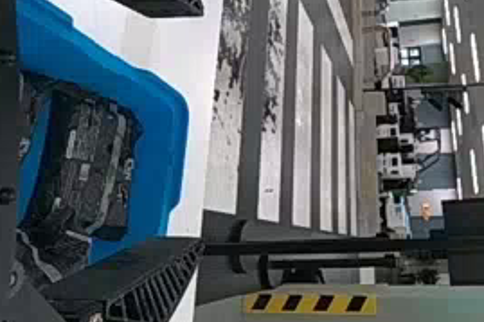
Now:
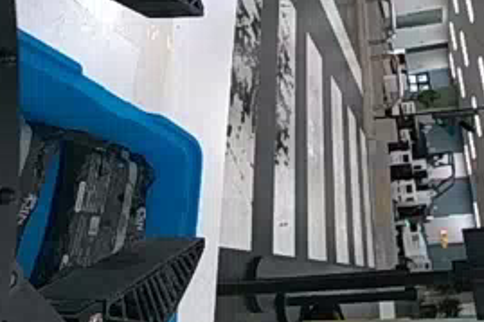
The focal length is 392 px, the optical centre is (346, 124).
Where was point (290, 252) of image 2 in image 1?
[275, 218]
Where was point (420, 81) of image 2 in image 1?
[411, 56]
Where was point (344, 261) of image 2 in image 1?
[327, 229]
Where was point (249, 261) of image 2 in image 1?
[233, 225]
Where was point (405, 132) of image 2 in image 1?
[394, 105]
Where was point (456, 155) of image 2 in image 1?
[442, 131]
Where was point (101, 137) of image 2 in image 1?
[91, 89]
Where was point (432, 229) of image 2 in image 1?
[415, 202]
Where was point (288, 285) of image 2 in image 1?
[273, 247]
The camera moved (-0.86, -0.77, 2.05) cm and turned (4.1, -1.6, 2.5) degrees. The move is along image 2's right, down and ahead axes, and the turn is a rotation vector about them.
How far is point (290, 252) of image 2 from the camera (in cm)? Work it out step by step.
Match in image 1: (275, 218)
Lens distortion: small
With the camera's turn undone = (275, 218) rotated by (-4.1, 1.6, -2.5) degrees = (290, 251)
Disparity in y = 251 - 252 = -1 px, too small to triangulate
Depth ≈ 286.2 cm
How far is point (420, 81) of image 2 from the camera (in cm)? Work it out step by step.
Match in image 1: (411, 56)
Lens distortion: small
With the camera's turn undone = (411, 56) rotated by (-4.1, 1.6, -2.5) degrees = (419, 81)
Disparity in x = 419 - 420 = -1 px, too small to triangulate
Depth ≈ 980.0 cm
